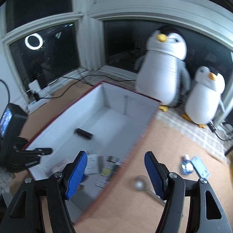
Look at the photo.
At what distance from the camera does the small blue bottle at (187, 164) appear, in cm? Estimated at 22.7 cm.
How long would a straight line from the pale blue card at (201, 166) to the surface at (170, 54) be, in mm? roughly 343 mm
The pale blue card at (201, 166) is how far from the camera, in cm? Roughly 22.3 cm.
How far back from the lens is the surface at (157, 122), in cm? Roughly 34.6 cm.
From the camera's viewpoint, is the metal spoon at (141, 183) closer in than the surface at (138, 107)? Yes.
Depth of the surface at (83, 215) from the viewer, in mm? Depth: 103 mm.
